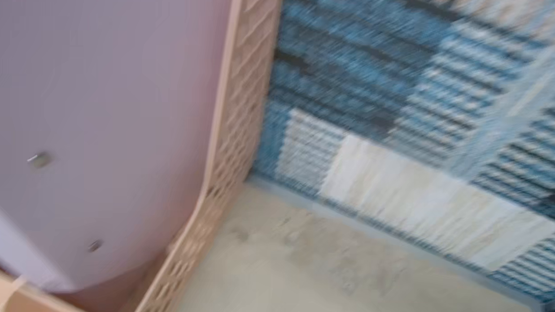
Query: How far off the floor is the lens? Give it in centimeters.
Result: The camera is 32.4 centimeters above the floor.
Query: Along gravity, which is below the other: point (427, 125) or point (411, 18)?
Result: Of point (427, 125) and point (411, 18), point (427, 125) is lower.
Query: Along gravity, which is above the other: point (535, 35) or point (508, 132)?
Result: The one that's higher is point (535, 35).
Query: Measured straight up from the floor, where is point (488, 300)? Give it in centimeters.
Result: Relative to the floor, the height of point (488, 300) is 0.0 centimeters.
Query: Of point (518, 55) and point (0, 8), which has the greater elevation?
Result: Of point (518, 55) and point (0, 8), point (0, 8) is higher.
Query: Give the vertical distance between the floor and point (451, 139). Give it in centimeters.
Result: Relative to the floor, the height of point (451, 139) is 12.6 centimeters.
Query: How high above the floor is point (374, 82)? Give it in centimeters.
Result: Relative to the floor, the height of point (374, 82) is 15.0 centimeters.
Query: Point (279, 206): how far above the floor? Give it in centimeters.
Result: Measured up from the floor, point (279, 206) is at 0.0 centimeters.
